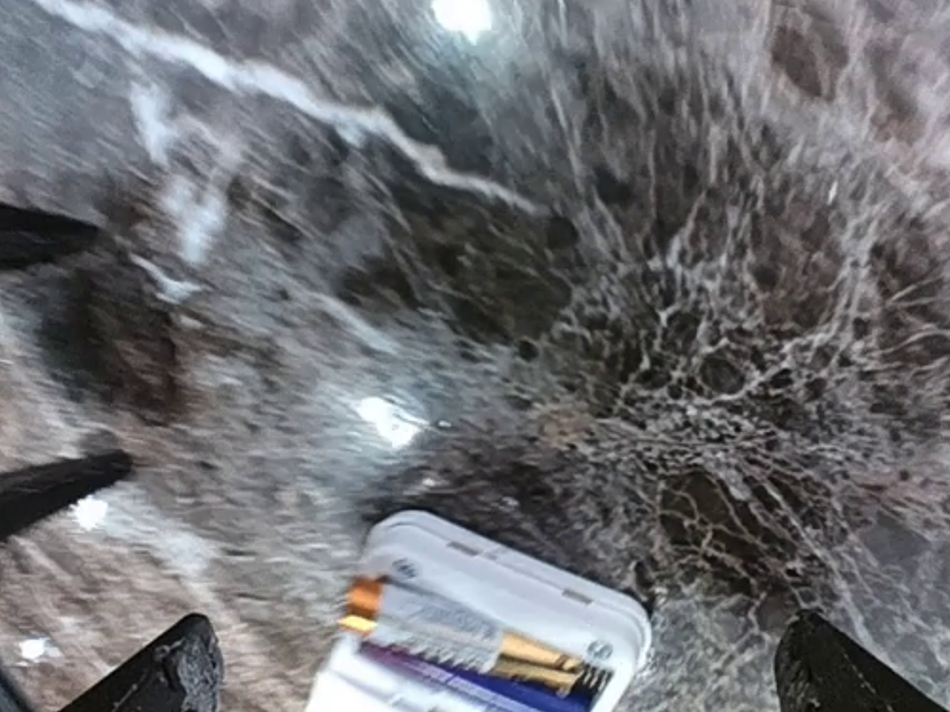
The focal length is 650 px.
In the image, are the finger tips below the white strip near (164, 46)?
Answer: yes
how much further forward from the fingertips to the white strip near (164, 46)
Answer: ~7.3 cm
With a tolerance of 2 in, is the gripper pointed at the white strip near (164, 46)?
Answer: no
